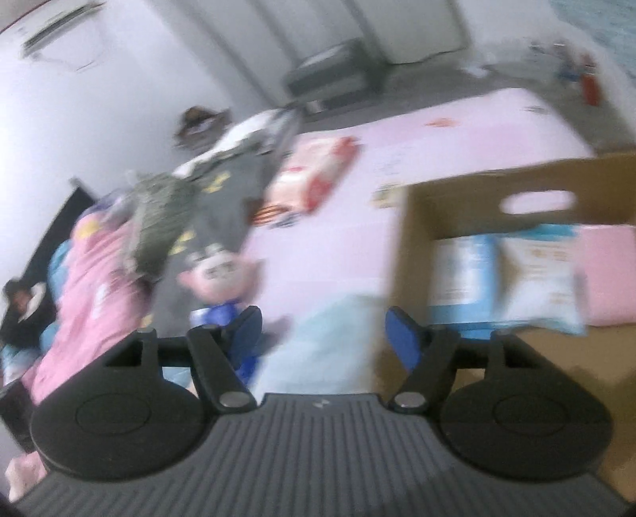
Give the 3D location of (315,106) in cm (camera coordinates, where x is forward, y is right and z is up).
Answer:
(207.4, -7.0, 111.6)

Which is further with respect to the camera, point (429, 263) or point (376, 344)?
point (429, 263)

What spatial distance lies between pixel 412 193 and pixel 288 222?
325 mm

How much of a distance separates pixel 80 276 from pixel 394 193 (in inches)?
36.26

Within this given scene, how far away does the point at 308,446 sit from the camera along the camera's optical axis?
1.83 inches

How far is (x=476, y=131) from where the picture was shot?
1.433 feet

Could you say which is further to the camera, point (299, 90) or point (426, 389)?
point (299, 90)

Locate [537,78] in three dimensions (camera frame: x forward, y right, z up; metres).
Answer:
(1.031, 1.090, 0.892)

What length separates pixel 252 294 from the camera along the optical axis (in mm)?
513

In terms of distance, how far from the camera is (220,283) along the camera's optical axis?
0.468 metres

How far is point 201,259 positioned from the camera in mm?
552

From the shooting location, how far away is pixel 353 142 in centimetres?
59.5

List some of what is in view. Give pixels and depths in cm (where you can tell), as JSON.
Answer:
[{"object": "cardboard box", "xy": [413, 247], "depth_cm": 29.1}, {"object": "person", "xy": [20, 306]}]

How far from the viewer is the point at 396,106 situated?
157.3cm

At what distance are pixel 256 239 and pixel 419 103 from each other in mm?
1372

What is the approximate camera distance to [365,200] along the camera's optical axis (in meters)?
0.492

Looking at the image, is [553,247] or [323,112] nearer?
[553,247]

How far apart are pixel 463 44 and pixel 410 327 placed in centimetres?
231.8
